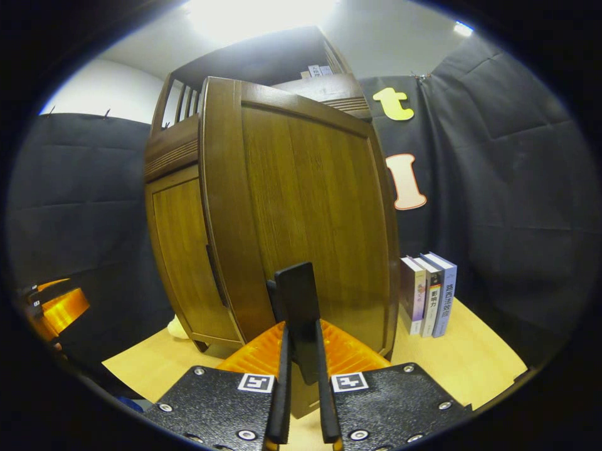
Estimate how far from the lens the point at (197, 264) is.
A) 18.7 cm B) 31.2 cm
B

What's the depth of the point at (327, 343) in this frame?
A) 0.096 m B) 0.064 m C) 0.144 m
A

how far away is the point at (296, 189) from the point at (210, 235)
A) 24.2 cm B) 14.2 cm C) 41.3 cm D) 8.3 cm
D

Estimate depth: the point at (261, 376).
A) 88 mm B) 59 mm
B

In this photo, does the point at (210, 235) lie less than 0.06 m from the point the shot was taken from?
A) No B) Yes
A

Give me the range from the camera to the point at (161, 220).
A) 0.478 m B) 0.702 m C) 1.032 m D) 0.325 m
D

